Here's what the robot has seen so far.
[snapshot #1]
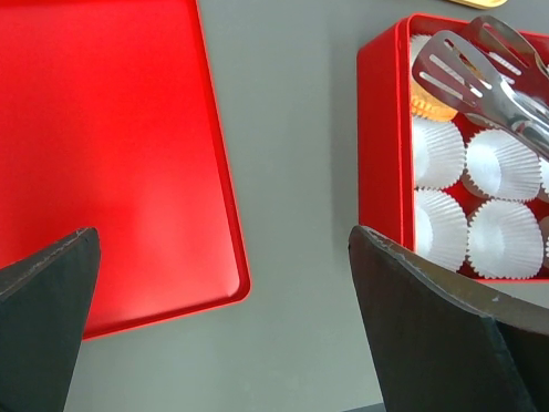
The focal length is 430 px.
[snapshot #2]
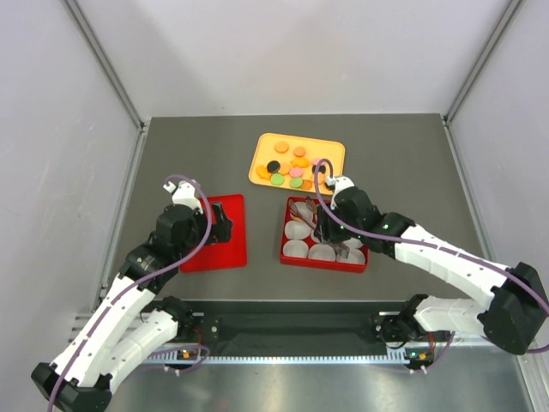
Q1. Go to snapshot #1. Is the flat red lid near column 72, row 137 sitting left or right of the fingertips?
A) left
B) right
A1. A

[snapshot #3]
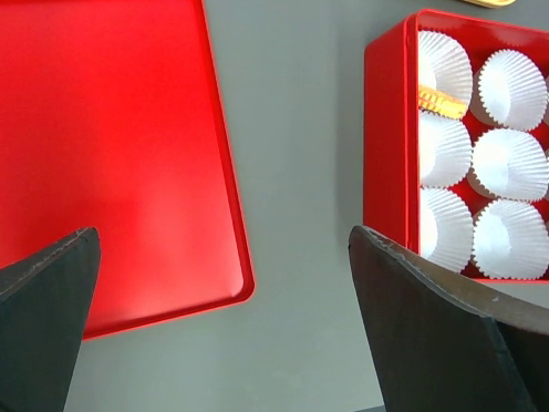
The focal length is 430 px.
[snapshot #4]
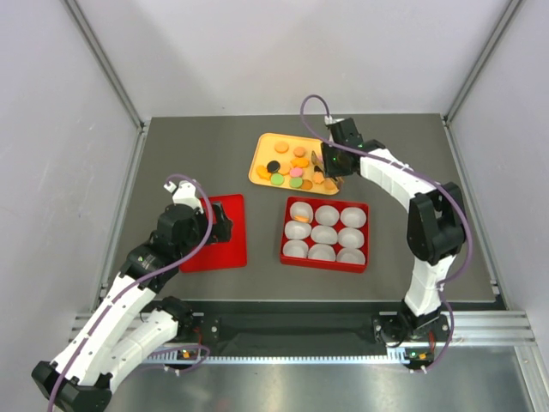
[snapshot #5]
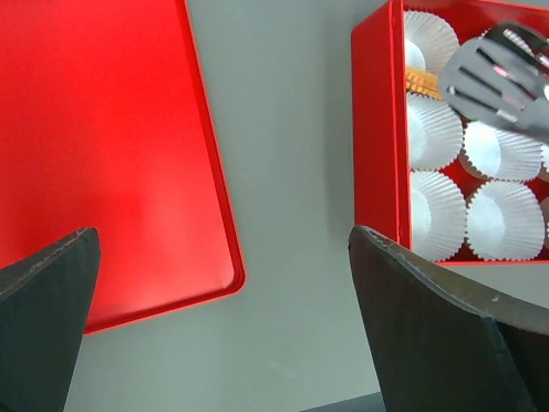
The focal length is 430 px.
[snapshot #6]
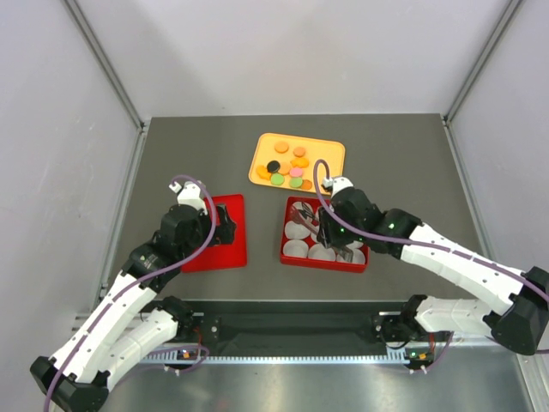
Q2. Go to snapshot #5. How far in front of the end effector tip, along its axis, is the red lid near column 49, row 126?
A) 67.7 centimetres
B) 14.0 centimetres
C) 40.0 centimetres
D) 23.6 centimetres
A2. B

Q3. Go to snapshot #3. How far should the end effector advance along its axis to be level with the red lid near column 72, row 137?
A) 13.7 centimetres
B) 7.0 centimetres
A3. A

